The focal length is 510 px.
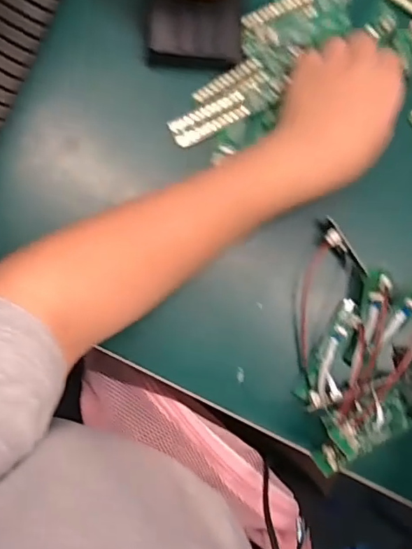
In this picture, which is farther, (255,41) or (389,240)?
(389,240)

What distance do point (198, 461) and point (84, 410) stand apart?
115 millimetres

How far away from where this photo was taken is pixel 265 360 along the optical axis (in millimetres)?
411

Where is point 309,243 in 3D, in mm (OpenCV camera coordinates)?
(79, -20, 415)

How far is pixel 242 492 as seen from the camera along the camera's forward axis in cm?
42.5

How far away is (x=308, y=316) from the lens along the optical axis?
0.411 metres

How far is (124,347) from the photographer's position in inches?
16.07

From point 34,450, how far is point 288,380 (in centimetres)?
21.5

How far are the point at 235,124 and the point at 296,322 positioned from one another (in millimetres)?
155

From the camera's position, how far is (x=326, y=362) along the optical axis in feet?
1.286

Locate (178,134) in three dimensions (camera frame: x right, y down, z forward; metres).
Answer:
(-0.022, -0.099, 0.406)

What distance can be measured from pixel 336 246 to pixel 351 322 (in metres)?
0.059

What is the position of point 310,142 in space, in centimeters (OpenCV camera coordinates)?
(6.4, -7.8, 34.7)

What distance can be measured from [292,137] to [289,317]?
0.445 ft

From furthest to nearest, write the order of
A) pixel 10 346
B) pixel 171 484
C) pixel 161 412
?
pixel 161 412
pixel 171 484
pixel 10 346

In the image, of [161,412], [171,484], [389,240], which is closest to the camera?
[171,484]

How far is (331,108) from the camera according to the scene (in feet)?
1.166

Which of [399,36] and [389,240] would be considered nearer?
[399,36]

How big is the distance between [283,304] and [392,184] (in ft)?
0.581

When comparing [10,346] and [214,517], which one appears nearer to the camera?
[10,346]

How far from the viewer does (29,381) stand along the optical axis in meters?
0.247

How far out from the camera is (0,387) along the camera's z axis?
23.1cm

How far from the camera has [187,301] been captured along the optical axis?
0.423m
